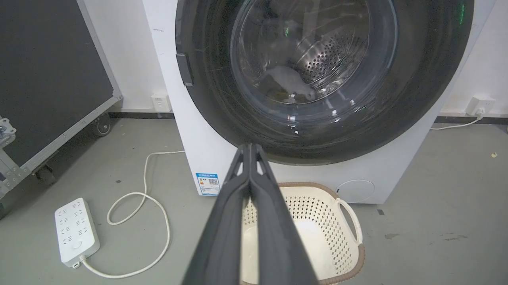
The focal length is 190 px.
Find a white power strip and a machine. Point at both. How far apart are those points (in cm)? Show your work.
White power strip: at (76, 234), depth ≈ 57.6 cm
Machine: at (316, 78), depth ≈ 43.6 cm
Difference across the image ≈ 81.5 cm
Depth difference = 57.6 - 43.6 = 14.0 cm
Straight-line distance = √(difference across the image² + depth difference²) = √(81.5² + 14.0²) = 82.7 cm
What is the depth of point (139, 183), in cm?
76.9
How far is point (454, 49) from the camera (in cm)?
29.1
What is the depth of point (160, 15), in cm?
34.8
